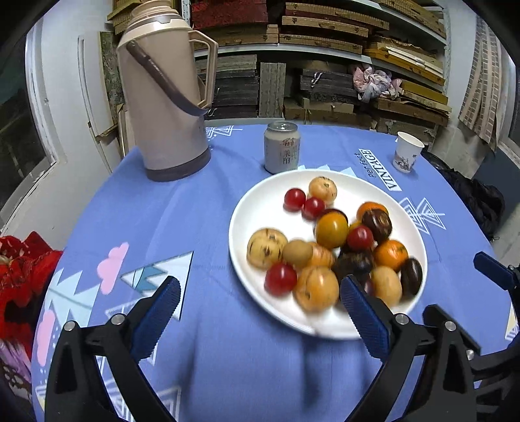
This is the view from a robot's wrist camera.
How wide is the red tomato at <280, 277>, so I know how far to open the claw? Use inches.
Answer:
1.2 in, roughly.
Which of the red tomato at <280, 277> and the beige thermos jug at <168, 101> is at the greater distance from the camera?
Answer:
The beige thermos jug is the farther one.
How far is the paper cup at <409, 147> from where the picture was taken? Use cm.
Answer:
Roughly 33.5 cm from the viewpoint.
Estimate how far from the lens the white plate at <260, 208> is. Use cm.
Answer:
The white plate at <260, 208> sits about 27.4 cm away.
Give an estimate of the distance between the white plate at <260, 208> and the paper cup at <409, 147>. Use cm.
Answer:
Roughly 36.8 cm.
